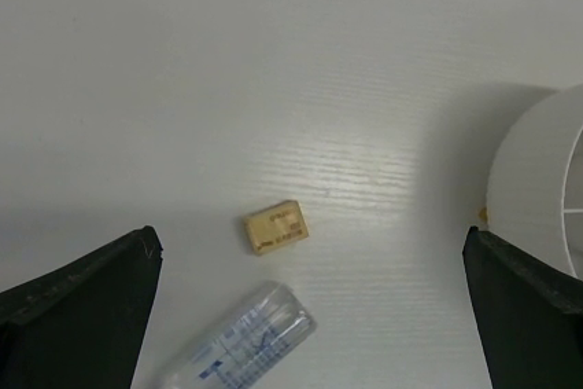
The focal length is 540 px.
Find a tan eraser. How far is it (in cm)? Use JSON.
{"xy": [273, 226], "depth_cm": 30.2}
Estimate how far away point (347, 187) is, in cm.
32.3
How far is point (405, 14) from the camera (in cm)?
33.4
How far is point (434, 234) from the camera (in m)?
0.336
